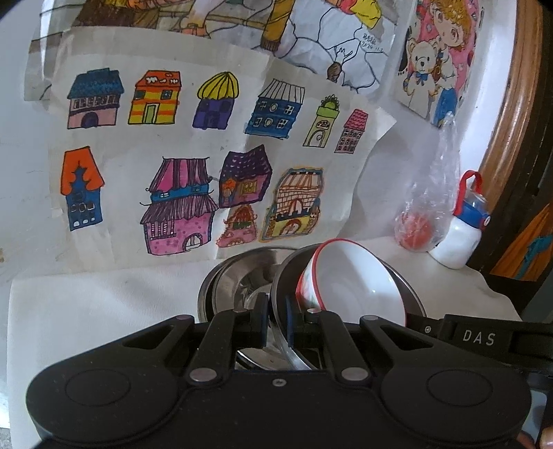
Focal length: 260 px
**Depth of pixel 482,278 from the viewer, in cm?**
approximately 43.1 cm

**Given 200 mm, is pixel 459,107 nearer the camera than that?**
no

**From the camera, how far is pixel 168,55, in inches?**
approximately 5.9 in

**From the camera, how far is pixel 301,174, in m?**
approximately 0.296 m

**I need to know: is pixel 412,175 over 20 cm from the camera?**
yes

